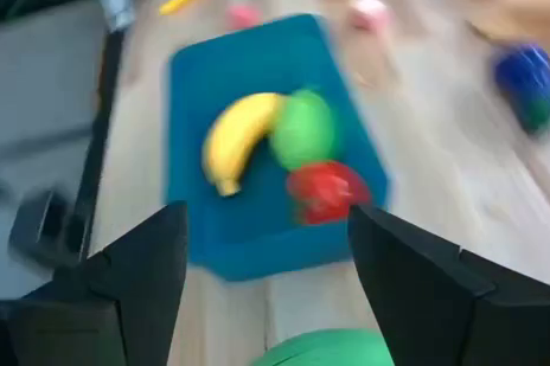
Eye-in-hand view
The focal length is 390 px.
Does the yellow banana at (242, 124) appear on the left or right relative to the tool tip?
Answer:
For the yellow banana at (242, 124), it's left.
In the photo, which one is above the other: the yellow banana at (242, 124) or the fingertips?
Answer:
In the photo, the yellow banana at (242, 124) is above the fingertips.
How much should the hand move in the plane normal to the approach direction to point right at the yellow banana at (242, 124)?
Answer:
It's 0.4in to the left and 1.1in down in the gripper's frame.
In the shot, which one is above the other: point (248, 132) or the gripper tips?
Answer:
In the shot, point (248, 132) is above the gripper tips.
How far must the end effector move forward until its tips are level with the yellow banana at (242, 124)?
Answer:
7.4in in the pointing direction.
